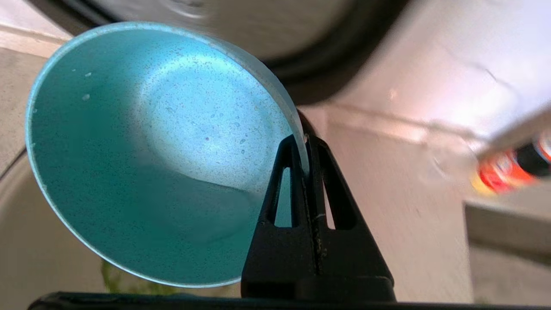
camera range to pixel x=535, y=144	42.2 centimetres
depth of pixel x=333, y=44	19.1 centimetres
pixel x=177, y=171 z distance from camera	16.1 centimetres
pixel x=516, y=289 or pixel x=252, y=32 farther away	pixel x=516, y=289
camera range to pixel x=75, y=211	11.9 centimetres
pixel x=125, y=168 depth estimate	14.4 centimetres
